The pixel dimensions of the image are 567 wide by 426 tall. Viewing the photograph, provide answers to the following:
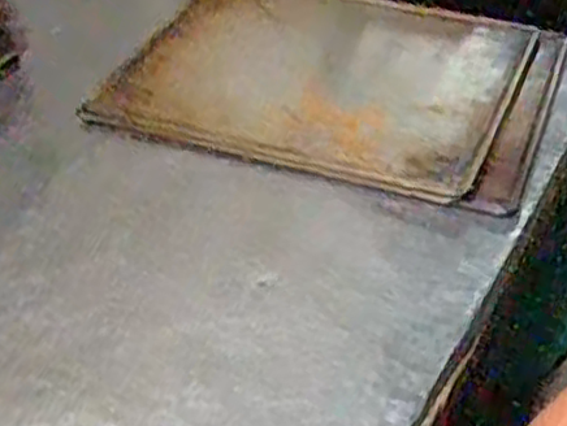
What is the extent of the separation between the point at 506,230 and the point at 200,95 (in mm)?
389

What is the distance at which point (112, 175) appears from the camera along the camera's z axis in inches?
36.64

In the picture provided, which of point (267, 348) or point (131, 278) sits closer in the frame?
point (267, 348)

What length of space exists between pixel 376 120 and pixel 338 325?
0.954 feet

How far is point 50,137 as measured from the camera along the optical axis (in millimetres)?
1011

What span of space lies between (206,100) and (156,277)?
0.26 meters

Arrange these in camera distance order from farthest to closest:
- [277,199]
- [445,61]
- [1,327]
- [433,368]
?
[445,61]
[277,199]
[1,327]
[433,368]

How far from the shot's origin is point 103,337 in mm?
765

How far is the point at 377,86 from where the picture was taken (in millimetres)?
981

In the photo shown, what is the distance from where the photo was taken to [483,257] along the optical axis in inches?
31.16

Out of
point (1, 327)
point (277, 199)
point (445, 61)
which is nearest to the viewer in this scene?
point (1, 327)

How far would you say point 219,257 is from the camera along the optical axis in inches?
32.23

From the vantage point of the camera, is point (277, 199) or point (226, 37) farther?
point (226, 37)

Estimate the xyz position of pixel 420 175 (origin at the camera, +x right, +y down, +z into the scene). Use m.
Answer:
(0.141, -0.038, 0.868)

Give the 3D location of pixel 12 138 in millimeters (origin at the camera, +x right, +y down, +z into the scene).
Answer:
(-304, -84, 973)

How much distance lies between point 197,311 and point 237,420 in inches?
4.98

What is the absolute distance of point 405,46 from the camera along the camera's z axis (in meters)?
1.03

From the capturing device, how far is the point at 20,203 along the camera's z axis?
929 mm

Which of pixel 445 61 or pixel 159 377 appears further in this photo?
pixel 445 61

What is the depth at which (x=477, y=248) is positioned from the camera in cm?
80.2

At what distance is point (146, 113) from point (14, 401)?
0.38 m

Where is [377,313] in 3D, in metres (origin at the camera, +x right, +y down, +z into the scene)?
(0.083, 0.089, 0.750)

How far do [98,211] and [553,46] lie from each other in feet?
1.89
